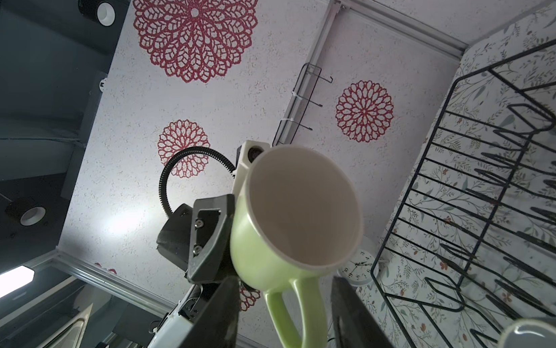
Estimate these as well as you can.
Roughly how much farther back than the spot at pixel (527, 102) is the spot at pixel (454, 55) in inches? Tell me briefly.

Close to 10.8 in.

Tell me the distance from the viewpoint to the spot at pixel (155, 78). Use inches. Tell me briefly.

It's about 27.5 in away.

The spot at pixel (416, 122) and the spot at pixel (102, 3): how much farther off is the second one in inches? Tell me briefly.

Approximately 38.2 in.

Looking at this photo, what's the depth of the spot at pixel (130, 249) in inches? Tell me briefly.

I'd estimate 30.6 in.

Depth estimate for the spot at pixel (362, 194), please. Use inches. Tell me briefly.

27.4 in.

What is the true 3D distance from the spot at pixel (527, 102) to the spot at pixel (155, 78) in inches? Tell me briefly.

Estimated: 34.4 in.

